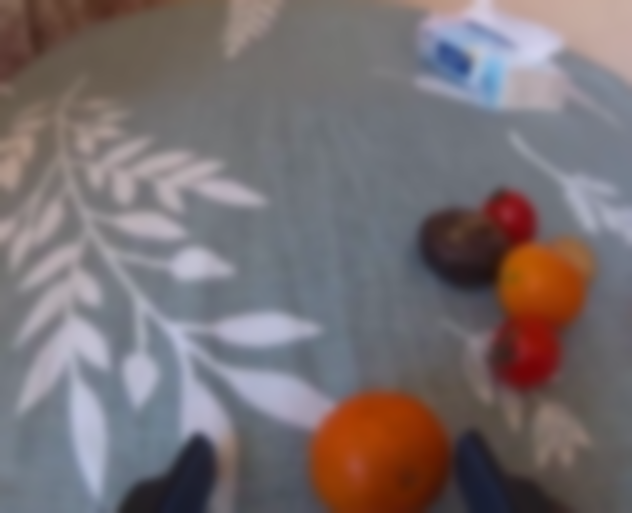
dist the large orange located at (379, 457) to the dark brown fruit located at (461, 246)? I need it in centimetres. 10.3cm
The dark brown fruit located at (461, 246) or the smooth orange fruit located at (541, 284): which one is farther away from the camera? The dark brown fruit
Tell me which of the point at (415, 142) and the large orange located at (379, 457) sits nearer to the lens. The large orange located at (379, 457)
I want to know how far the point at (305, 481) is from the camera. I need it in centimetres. 11.6cm
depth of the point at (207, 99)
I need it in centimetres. 29.2cm
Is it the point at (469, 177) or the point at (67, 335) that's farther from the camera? The point at (469, 177)
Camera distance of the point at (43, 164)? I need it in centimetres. 23.1cm
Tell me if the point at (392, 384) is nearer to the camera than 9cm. No
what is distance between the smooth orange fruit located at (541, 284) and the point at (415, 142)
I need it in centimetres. 14.5cm
